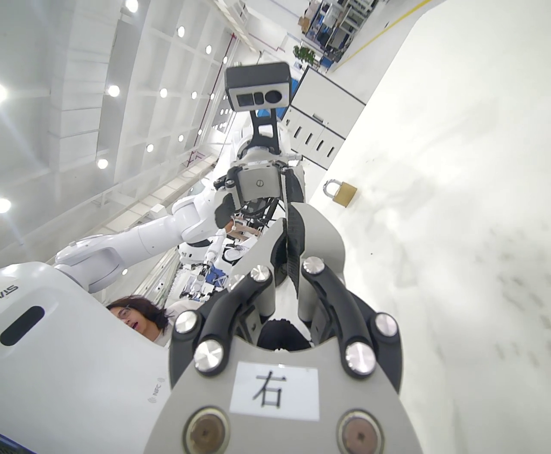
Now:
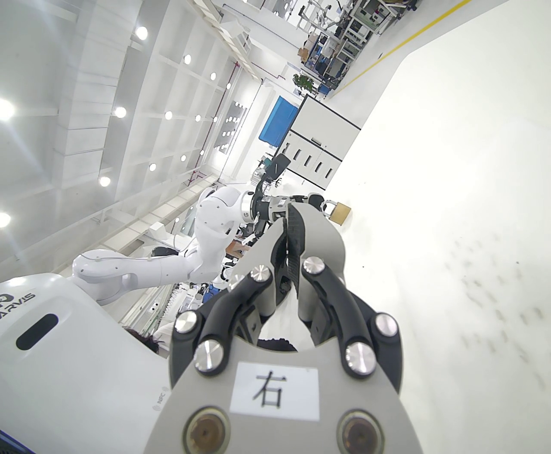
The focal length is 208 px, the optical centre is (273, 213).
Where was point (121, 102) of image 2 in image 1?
[114, 80]
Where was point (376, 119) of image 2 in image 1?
[386, 88]
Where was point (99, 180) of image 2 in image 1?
[96, 163]
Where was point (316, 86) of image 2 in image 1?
[317, 58]
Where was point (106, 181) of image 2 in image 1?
[103, 163]
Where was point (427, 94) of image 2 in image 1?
[447, 56]
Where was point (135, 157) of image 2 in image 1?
[132, 139]
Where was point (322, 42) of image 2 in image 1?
[324, 10]
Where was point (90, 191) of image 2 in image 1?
[88, 173]
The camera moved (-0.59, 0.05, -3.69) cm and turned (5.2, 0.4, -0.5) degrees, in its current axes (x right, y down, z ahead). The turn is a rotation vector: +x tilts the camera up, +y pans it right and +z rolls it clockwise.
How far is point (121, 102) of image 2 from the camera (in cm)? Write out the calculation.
Same point in image 1: (114, 80)
Lens distortion: too large to triangulate
Depth ~ 335.2 cm
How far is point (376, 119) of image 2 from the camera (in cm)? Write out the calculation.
Same point in image 1: (386, 88)
Lens distortion: small
Without the rotation = (386, 88) rotated by (-5.2, -0.4, 0.5) degrees = (380, 114)
Parallax in y = 114 - 119 = -5 px, too small to triangulate
Depth ~ 52.9 cm
